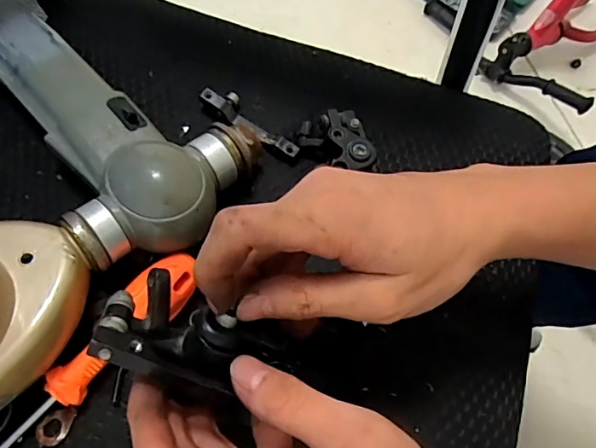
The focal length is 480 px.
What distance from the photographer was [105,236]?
0.275m

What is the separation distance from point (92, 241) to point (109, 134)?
81 mm

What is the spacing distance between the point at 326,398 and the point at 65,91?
27.7 centimetres

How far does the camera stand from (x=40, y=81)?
1.084ft

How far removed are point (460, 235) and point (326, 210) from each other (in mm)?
64

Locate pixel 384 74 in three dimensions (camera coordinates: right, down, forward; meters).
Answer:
(0.071, -0.123, 0.396)

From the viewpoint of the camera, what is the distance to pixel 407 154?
0.358 m

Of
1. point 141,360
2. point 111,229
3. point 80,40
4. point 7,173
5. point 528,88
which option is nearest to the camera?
point 141,360

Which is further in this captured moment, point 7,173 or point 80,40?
point 80,40

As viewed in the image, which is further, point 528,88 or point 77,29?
point 528,88

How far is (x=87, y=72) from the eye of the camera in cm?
34.4

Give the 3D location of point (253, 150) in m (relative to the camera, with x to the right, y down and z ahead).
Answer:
(-0.031, -0.051, 0.329)

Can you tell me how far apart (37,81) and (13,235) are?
0.430ft

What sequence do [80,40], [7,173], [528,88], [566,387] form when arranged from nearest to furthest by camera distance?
[7,173] → [80,40] → [566,387] → [528,88]

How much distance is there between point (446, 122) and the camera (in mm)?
377

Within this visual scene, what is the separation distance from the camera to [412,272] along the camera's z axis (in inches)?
7.71

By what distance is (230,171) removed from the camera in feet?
1.044

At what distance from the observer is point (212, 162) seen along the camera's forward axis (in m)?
0.312

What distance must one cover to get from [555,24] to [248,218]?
3.385ft

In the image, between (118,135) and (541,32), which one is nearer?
(118,135)

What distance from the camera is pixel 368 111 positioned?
37.4 cm

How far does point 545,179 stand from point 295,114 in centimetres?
19.1

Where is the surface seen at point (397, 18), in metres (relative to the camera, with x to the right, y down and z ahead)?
(0.221, -0.456, 1.062)
